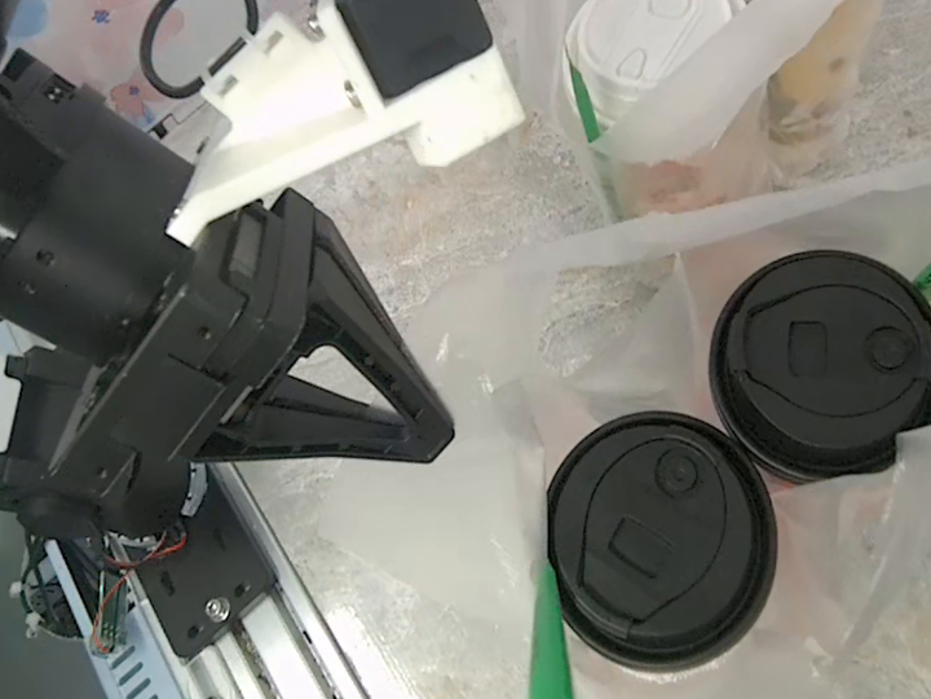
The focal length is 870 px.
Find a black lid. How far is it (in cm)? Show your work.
Location: (662, 530)
Edge pixels: (547, 540), (775, 540)
Apparent span = 775 - 547 = 228 px
Physical span: about 8.4 cm
Depth = focal length * physical span / apparent span = 870 * 8.4 / 228 = 32.1 cm
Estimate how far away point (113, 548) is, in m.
0.542
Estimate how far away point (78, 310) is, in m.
0.211
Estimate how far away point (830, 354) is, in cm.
33.1
